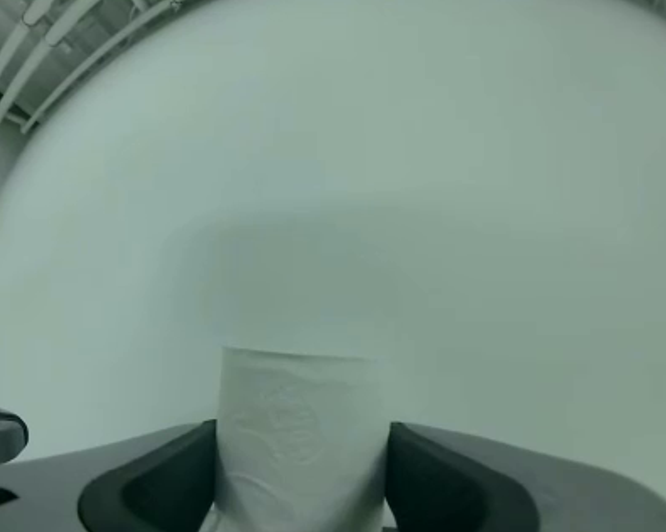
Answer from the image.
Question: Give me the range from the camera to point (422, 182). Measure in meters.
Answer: That's 0.209 m.

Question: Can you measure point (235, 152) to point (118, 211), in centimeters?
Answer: They're about 19.1 cm apart.

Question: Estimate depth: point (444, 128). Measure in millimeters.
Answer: Close to 227 mm.

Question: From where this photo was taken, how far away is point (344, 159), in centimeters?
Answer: 23.1 cm, roughly.

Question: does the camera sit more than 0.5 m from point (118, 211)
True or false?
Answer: false

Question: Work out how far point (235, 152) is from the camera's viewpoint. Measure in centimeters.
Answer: The depth is 26.4 cm.

